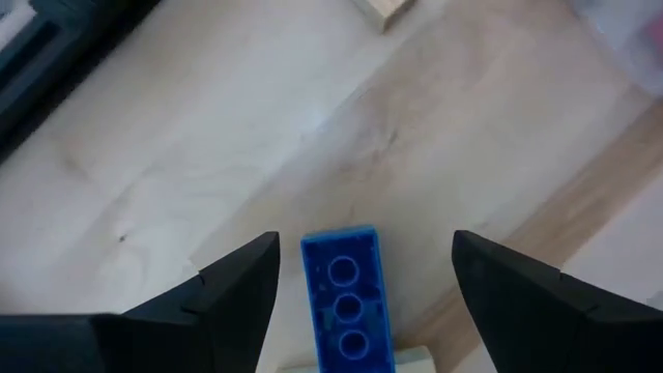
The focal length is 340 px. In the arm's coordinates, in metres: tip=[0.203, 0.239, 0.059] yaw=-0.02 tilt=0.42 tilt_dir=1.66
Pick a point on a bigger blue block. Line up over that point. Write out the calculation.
Bigger blue block: at (342, 252)
Going straight down, the gripper lands at: (362, 239)
Error right in the picture ≈ -0.009 m
Error up in the picture ≈ -0.005 m
Picture right, in the arm's axes = (cos(yaw), sin(yaw)) = (cos(-0.02), sin(-0.02)) = (1.000, -0.020)
Picture up, in the arm's axes = (-sin(yaw), cos(yaw)) = (0.020, 1.000)
Move = error right · picture right + error up · picture up = -0.009 · (1.000, -0.020) + (-0.005) · (0.020, 1.000) = (-0.009, -0.005) m
Target = tip + move = (0.203, 0.239) + (-0.009, -0.005) = (0.194, 0.234) m
Length of the move = √((-0.009)² + (-0.005)²) = 0.010 m
Lined up already (within 0.02 m)? 0.010 < 0.02, so yes
